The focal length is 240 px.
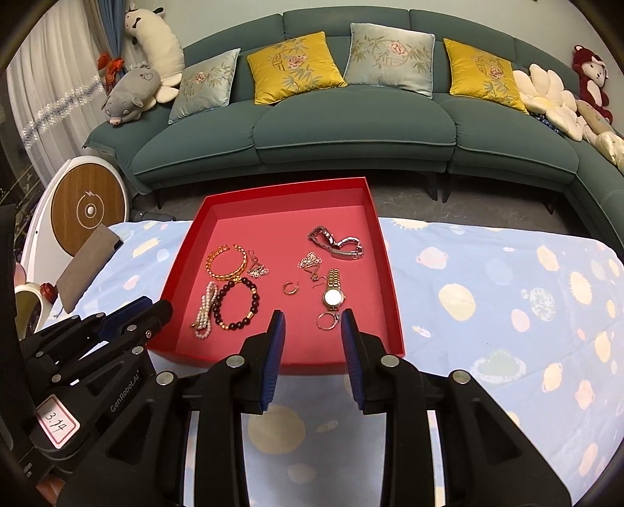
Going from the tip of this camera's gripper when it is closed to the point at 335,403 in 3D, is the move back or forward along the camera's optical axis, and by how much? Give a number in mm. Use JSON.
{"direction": "forward", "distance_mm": 54}

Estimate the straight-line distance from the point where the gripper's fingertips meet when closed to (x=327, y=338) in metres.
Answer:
0.109

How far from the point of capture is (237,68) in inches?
37.82

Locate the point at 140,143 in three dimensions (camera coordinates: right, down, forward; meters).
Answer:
(-0.898, -0.569, 0.915)

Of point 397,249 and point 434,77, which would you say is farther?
point 434,77

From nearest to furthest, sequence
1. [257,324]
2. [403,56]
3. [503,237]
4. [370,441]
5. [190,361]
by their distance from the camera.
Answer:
[370,441], [190,361], [257,324], [503,237], [403,56]

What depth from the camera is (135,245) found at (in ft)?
1.223

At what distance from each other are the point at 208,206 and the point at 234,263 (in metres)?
0.107

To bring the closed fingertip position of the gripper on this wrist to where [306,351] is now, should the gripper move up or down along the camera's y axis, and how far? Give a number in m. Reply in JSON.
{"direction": "down", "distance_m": 0.060}

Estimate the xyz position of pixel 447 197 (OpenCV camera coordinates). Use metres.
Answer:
(0.566, -0.234, 0.872)

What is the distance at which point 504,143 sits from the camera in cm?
56.8

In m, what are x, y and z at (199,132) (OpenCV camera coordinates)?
(-0.464, -0.499, 0.820)

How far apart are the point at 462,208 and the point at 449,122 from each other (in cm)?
38.2

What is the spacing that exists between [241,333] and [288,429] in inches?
4.46

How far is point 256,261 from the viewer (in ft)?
0.996

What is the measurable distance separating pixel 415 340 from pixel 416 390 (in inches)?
6.62

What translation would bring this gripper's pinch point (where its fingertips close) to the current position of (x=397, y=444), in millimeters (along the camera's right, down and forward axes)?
(20, 12, -85)

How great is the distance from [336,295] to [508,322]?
0.206m

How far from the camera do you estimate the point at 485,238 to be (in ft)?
0.895

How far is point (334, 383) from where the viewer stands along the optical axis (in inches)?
7.71

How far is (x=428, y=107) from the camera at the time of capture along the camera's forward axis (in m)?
0.673

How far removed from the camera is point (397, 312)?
0.599 ft

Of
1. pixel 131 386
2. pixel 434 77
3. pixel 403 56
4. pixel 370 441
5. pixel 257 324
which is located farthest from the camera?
pixel 434 77

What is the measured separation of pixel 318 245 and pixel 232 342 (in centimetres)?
15.8

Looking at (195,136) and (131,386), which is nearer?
(131,386)

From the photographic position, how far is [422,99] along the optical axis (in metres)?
0.722

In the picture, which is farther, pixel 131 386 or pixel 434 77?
pixel 434 77
